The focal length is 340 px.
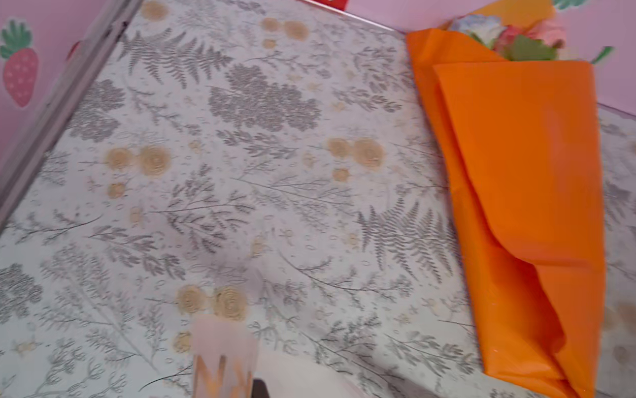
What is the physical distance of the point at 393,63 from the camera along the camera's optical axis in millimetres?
575

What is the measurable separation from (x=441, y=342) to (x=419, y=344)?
2.7 centimetres

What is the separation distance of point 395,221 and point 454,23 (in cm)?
34.5

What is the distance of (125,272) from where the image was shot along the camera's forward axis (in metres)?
0.316

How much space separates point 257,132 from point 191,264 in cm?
18.4

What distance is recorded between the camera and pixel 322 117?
48.5 cm

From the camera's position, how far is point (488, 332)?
41.0cm

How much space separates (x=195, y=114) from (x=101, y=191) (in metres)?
0.148

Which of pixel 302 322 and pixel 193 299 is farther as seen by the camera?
pixel 302 322

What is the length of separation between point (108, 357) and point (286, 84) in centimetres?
38.4

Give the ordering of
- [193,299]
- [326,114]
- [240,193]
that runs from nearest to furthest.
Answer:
[193,299]
[240,193]
[326,114]

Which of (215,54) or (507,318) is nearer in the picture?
(507,318)

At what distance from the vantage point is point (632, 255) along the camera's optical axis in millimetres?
554

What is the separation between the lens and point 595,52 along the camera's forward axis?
2.129ft

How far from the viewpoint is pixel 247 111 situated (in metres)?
0.448

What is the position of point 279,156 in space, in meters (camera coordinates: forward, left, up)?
(0.435, 0.053, 0.050)

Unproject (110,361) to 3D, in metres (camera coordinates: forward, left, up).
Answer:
(0.282, 0.193, -0.142)

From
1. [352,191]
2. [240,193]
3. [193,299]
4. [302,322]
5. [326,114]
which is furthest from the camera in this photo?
[326,114]

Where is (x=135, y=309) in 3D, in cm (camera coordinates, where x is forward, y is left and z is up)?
(30.6, 18.1, -10.3)

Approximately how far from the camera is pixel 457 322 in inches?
16.63

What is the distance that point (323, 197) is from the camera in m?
0.431

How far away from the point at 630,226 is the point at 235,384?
66.3 centimetres

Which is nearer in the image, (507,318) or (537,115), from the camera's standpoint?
(507,318)
